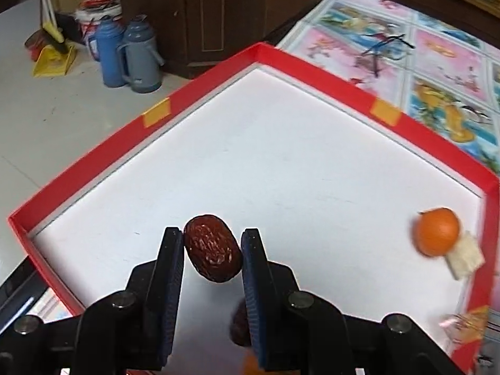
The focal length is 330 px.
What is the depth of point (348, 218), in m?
0.20
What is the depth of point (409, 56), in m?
0.38
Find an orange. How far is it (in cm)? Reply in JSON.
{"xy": [437, 228], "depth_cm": 16.5}
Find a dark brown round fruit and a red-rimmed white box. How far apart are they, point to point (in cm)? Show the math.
Dark brown round fruit: at (210, 245), depth ≈ 11.8 cm
Red-rimmed white box: at (266, 142), depth ≈ 24.6 cm
Gap across the image ≈ 6.0 cm
Depth gap = 24.6 - 11.8 = 12.8 cm
Distance = sqrt(gap across the image^2 + depth gap^2) = sqrt(6.0^2 + 12.8^2) = 14.1 cm
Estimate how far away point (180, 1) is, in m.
1.33
